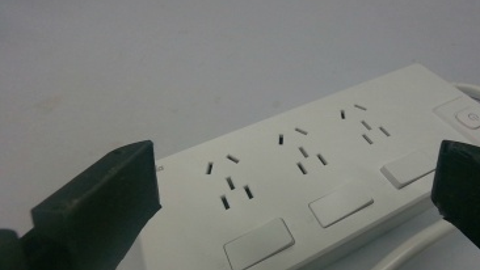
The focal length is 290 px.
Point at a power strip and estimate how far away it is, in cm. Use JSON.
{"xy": [283, 193], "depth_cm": 14.7}
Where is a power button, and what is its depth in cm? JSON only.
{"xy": [471, 115], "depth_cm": 17.2}
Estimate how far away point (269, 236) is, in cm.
13.2
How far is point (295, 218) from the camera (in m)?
0.138
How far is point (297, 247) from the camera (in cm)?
12.9
